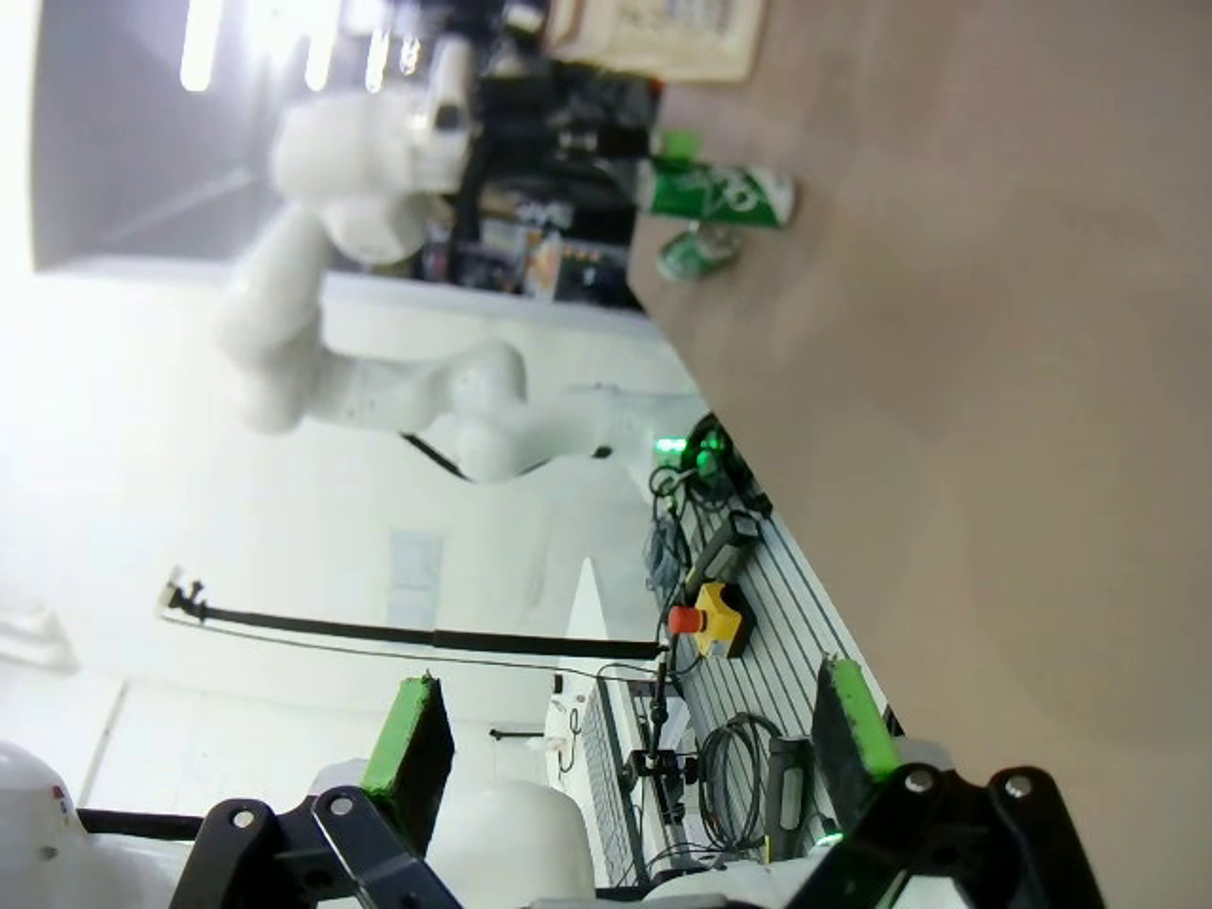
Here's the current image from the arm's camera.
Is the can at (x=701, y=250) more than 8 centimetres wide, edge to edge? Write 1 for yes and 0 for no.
0

